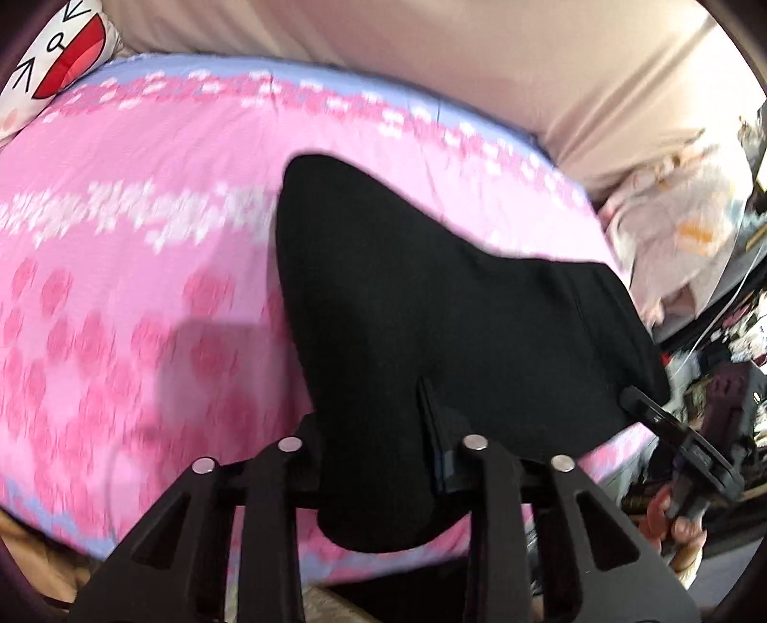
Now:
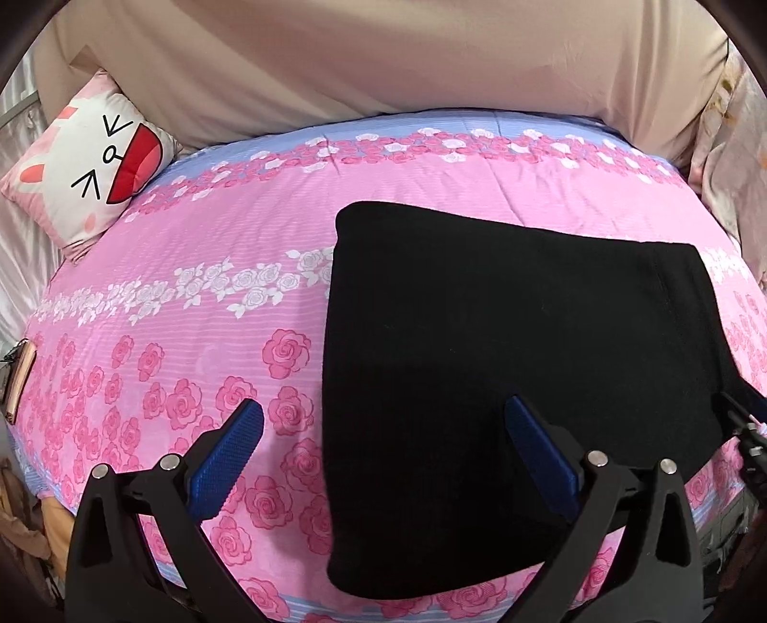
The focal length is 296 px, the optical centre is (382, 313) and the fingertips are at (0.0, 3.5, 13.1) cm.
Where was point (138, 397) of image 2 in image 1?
[41, 335]
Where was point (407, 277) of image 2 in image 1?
[355, 243]
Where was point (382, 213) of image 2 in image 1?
[335, 174]
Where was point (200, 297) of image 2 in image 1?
[115, 221]
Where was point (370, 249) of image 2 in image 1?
[321, 207]
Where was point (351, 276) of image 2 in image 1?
[297, 232]
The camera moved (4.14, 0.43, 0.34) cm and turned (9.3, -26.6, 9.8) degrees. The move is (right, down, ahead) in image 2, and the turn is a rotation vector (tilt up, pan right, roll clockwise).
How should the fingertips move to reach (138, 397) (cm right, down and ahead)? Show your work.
Same point in image 1: (41, 335)
Lens distortion: too large to triangulate
Estimated depth: about 17.4 cm
Right of the camera: about -20.1 cm
Down from the camera: about 6.9 cm
From the fingertips = (right, down, depth) - fingertips = (-20.1, 6.9, 17.4) - (0.0, 3.5, 13.1) = (-20.1, 3.4, 4.3) cm
Would the fingertips close on that exact spot? no
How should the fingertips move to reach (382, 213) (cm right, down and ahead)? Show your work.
Same point in image 1: (335, 174)
Lens distortion: too large to triangulate
Estimated depth: about 18.7 cm
Right of the camera: about 0.0 cm
Down from the camera: about -6.5 cm
From the fingertips = (right, down, depth) - fingertips = (0.0, -6.5, 18.7) - (0.0, 3.5, 13.1) = (0.0, -10.0, 5.6) cm
Would the fingertips close on that exact spot? no
